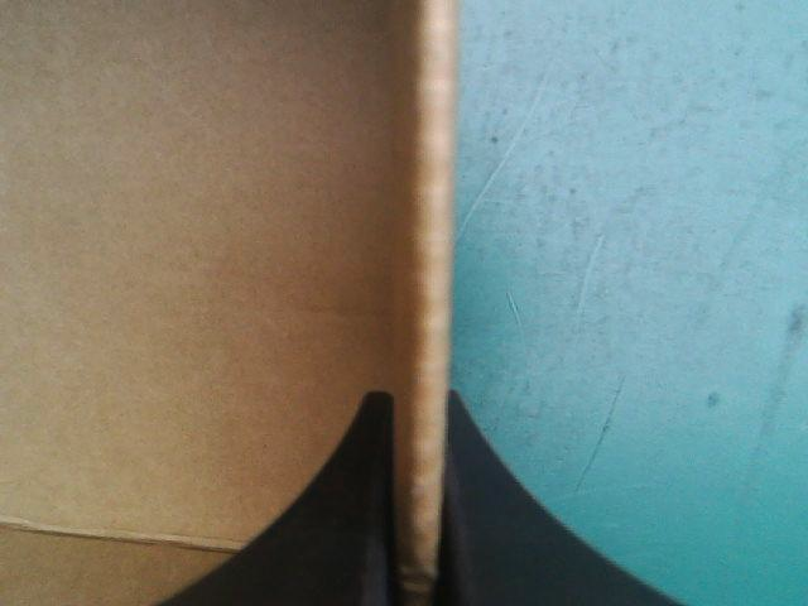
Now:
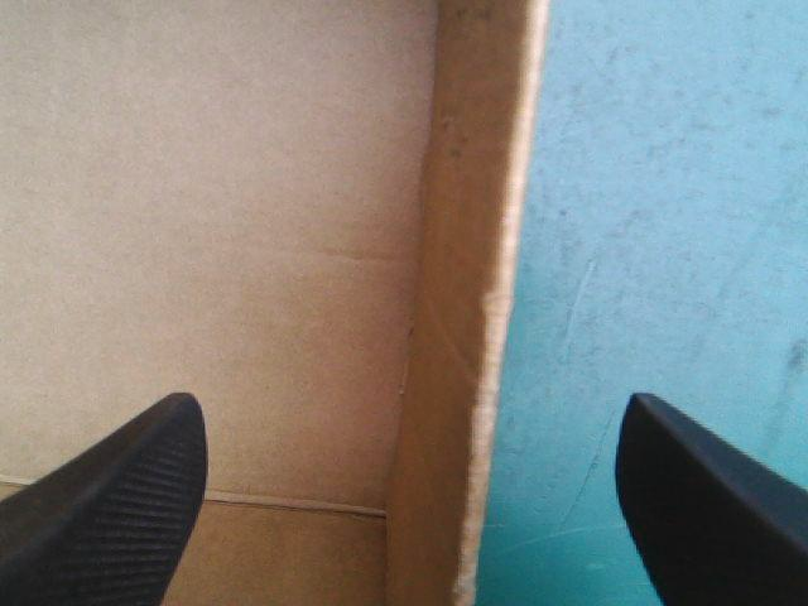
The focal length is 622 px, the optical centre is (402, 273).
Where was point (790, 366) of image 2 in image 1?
[791, 331]
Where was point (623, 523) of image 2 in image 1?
[635, 483]
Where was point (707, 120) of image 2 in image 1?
[705, 103]
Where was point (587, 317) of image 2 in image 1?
[597, 288]
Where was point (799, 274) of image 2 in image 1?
[796, 244]
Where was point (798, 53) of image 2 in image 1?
[787, 39]
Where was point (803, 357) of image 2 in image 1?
[802, 323]
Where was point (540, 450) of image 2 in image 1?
[556, 414]
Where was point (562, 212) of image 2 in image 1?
[572, 191]
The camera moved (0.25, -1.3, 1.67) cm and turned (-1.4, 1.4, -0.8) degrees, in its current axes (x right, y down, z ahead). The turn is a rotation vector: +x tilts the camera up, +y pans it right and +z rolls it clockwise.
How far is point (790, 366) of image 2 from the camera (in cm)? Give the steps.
Match in image 1: (791, 331)
Lens distortion: small
Corrected for the turn = (791, 331) rotated by (1.4, -1.4, 0.8) degrees = (769, 320)
Shift in y = 320 - 366 = -46 px
Pixels from centre = 320 - 273 = 47 px
Depth = (focal length * move down - pixels from centre * move ahead) / shift = (622 * (-1.3) - 47 * 1.67) / (-46) = (-808.6 - 78.49) / (-46) = -887.09 / (-46) = 19.3 cm
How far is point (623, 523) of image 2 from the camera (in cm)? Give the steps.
Match in image 1: (635, 483)
Lens distortion: small
Corrected for the turn = (635, 483) rotated by (1.4, -1.4, 0.8) degrees = (613, 468)
Shift in y = 468 - 523 = -55 px
Pixels from centre = 468 - 273 = 195 px
Depth = (focal length * move down - pixels from centre * move ahead) / shift = (622 * (-1.3) - 195 * 1.67) / (-55) = (-808.6 - 325.65) / (-55) = -1134.25 / (-55) = 20.6 cm
